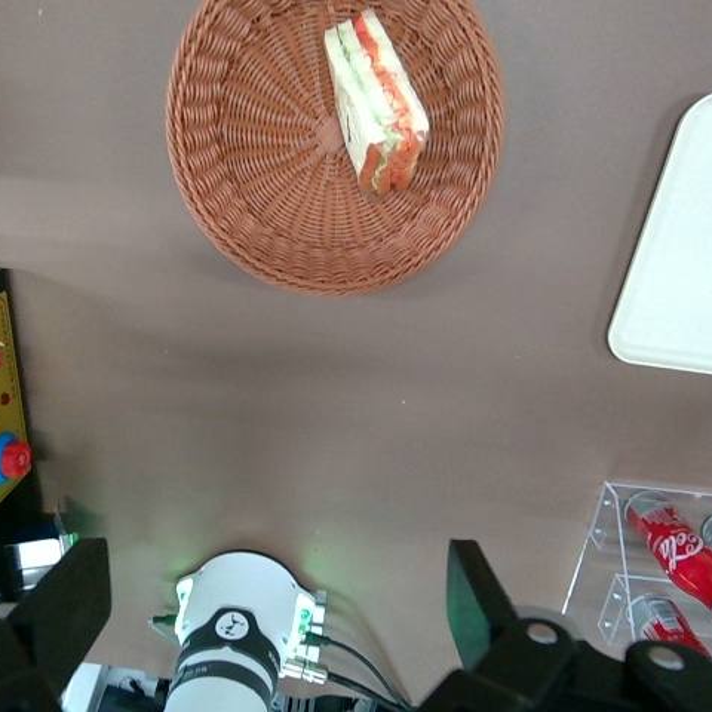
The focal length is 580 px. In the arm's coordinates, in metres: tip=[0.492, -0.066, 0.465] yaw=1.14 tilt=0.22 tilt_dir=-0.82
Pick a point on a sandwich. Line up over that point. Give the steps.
Sandwich: at (374, 103)
Going straight down, the gripper lands at: (346, 259)
Offset right in the picture ≈ 0.024 m
Offset up in the picture ≈ 0.137 m
Picture right, in the arm's axes = (cos(yaw), sin(yaw)) = (cos(1.14), sin(1.14)) = (0.418, 0.909)
Picture up, in the arm's axes = (-sin(yaw), cos(yaw)) = (-0.909, 0.418)
Move = offset right × picture right + offset up × picture up = 0.024 × (0.418, 0.909) + 0.137 × (-0.909, 0.418) = (-0.115, 0.079) m
New position = tip + move = (0.492, -0.066) + (-0.115, 0.079) = (0.377, 0.013) m
Distance to move = √((-0.115)² + 0.079²) = 0.140 m
Lined up before moving (within 0.02 m)? 0.140 ≥ 0.02, so no
